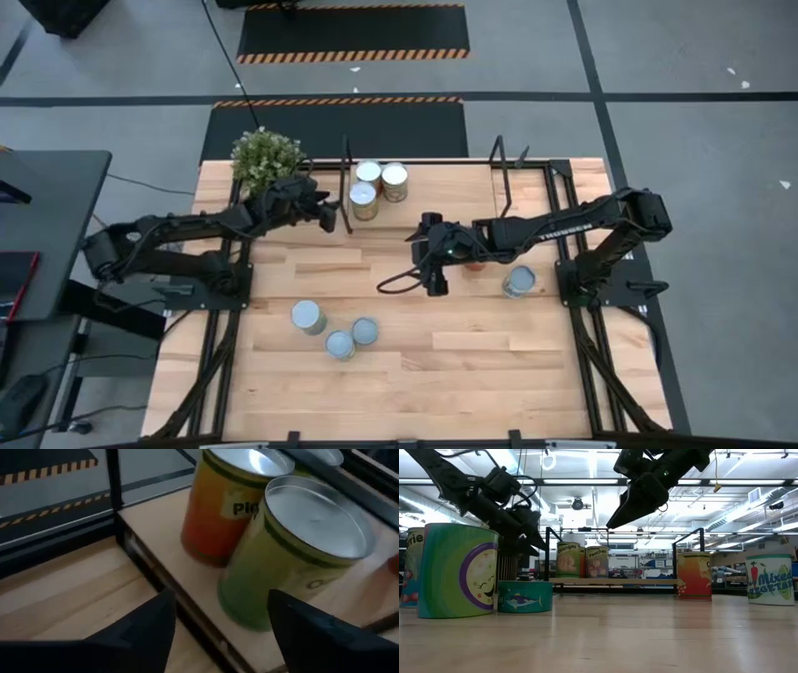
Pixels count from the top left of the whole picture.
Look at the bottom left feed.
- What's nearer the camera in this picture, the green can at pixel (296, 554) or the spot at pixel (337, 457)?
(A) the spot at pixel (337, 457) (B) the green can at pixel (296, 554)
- B
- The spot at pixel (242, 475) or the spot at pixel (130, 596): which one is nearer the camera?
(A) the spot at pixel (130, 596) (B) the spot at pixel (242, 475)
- B
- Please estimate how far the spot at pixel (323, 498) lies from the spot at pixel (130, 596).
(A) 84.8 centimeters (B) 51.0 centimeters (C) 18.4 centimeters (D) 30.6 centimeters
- C
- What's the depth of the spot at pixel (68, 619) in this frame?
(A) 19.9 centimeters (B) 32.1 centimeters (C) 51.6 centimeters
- A
